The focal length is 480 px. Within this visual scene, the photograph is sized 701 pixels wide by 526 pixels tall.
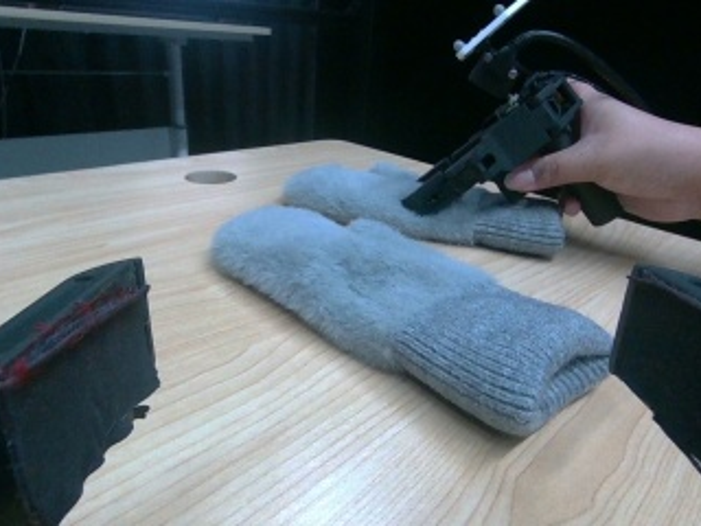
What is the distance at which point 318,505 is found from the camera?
0.15 m

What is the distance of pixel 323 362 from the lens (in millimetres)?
216

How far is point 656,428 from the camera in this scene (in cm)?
19.5

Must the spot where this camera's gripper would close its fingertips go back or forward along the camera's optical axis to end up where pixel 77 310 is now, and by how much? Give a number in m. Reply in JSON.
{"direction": "back", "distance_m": 0.047}

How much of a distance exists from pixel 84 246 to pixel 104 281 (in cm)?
26.7

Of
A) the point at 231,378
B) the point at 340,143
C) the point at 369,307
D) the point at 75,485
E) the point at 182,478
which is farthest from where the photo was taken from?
the point at 340,143

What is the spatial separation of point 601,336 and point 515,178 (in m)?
0.17

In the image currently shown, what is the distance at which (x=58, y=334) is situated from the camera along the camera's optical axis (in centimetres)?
6.2

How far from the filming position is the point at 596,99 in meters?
0.32

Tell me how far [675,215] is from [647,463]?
213 millimetres

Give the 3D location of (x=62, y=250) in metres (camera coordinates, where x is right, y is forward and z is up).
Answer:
(-0.183, 0.296, 0.008)

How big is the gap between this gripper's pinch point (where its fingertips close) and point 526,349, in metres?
0.09

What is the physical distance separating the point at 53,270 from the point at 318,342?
6.58 inches

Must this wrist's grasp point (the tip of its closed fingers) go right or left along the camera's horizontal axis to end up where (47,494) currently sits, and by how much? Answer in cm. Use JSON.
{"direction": "left", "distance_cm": 4.5}

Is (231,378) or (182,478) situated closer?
(182,478)

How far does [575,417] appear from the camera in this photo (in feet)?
0.65

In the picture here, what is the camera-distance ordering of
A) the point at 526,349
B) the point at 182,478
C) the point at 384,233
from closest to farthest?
the point at 182,478 < the point at 526,349 < the point at 384,233

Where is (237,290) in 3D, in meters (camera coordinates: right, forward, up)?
(-0.064, 0.269, -0.016)

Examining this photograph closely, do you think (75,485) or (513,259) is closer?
(75,485)

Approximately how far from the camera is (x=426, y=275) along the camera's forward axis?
24.7cm

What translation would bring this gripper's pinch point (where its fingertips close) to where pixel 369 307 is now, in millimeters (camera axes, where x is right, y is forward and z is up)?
(2, 108, -13)

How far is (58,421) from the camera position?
6.1 centimetres

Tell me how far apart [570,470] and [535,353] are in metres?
0.04

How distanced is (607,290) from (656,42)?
0.44 meters

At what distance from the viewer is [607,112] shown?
0.32 m

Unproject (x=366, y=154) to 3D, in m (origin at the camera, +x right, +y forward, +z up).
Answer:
(0.021, 0.617, 0.140)

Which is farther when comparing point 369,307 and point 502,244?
point 502,244
